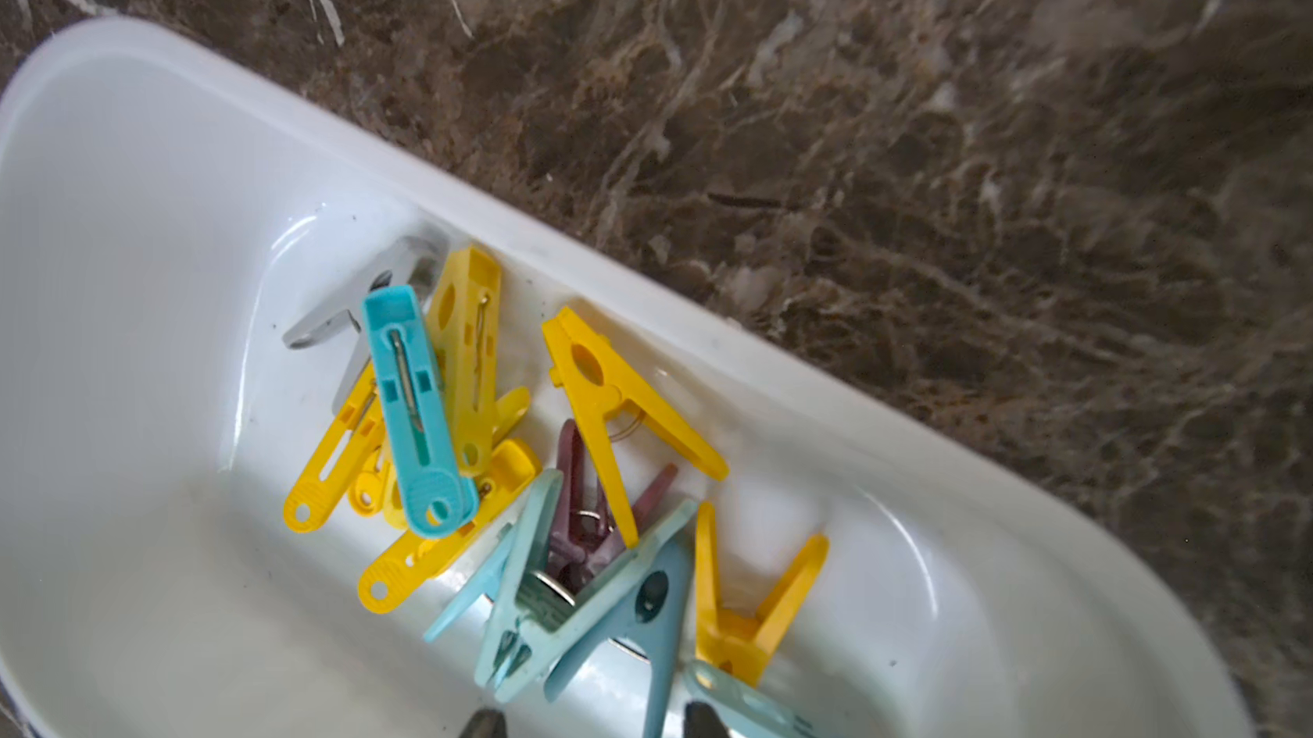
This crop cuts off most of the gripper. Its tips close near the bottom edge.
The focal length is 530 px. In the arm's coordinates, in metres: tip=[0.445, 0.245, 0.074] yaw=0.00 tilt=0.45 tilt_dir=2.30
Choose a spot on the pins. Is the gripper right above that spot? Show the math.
Pins: pixel (411, 410)
Spot straight below the gripper: (644, 629)
Error right in the picture ≈ -0.048 m
Error up in the picture ≈ 0.053 m
Picture right, in the arm's axes = (cos(yaw), sin(yaw)) = (cos(0.00), sin(0.00)) = (1.000, 0.000)
Picture up, in the arm's axes = (-sin(yaw), cos(yaw)) = (0.000, 1.000)
Move = error right × picture right + error up × picture up = -0.048 × (1.000, 0.000) + 0.053 × (0.000, 1.000) = (-0.048, 0.053) m
New position = tip + move = (0.445, 0.245) + (-0.048, 0.053) = (0.397, 0.298) m
Length of the move = √((-0.048)² + 0.053²) = 0.072 m
Lined up (within 0.02 m)? 0.072 ≥ 0.02, so no
